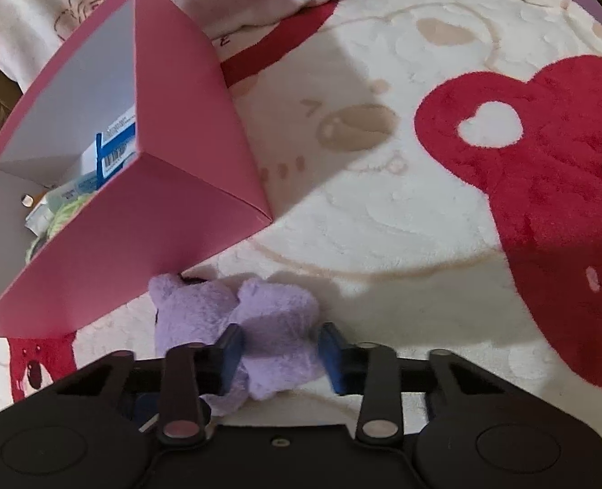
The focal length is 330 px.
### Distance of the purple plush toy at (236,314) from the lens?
14.4cm

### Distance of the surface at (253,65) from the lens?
24.1cm

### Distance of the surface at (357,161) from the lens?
18.6cm

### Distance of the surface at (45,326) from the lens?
23.0cm

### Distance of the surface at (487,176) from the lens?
15.0cm

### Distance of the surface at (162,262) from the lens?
19.8cm

